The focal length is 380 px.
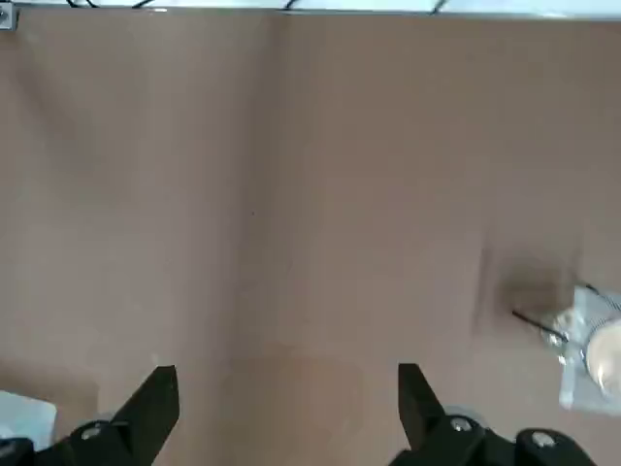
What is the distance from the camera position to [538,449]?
0.283 ft

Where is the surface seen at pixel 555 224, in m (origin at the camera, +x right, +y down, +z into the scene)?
(0.339, -0.014, 0.518)

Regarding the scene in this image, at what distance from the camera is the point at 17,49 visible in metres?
0.602

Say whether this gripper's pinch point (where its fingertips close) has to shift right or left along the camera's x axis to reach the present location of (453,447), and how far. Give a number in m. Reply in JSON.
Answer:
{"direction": "right", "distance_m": 0.042}

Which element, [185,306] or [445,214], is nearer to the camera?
[445,214]

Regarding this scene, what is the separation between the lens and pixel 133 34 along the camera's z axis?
579mm

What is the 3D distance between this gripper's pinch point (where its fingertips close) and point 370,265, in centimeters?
40.7

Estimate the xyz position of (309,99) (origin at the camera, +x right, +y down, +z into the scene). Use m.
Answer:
(-0.004, -0.199, 0.552)

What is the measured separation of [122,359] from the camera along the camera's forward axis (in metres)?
0.604

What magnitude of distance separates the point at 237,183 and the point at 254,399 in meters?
0.336

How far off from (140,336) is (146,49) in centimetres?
45.2

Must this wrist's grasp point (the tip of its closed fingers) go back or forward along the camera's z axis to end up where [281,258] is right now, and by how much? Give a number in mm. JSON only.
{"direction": "forward", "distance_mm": 411}

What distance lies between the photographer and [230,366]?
1.916ft

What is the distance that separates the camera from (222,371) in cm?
58.6

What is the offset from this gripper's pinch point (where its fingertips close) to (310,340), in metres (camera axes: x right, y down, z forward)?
(0.007, 0.105, 0.412)

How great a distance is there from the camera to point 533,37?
0.512m

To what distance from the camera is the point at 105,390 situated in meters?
0.610

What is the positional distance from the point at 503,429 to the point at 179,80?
0.708 meters

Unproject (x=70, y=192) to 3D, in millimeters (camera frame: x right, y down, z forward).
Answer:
(-390, -68, 603)

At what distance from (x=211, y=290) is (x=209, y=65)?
34.4cm

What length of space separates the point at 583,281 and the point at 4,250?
896mm

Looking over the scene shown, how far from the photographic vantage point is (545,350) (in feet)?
1.727

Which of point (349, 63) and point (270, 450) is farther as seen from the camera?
point (270, 450)

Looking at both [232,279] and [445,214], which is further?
[232,279]

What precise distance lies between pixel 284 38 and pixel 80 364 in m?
0.612
